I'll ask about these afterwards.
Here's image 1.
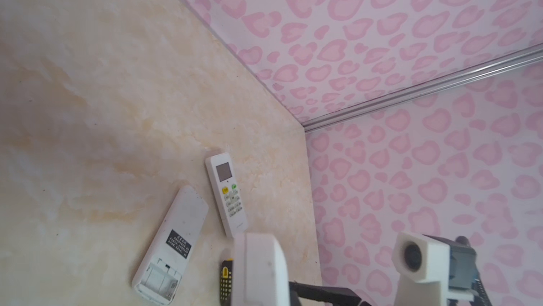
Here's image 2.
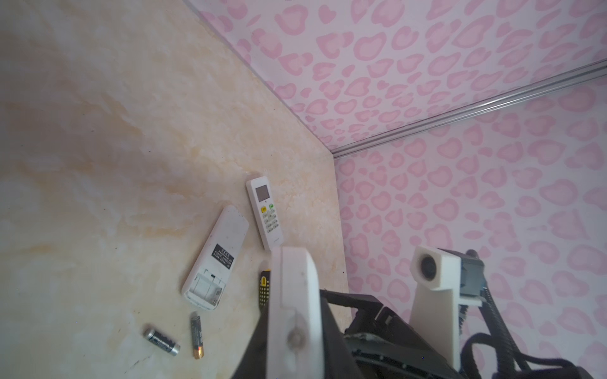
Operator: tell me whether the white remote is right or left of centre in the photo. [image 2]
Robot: left
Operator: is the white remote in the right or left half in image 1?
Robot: left
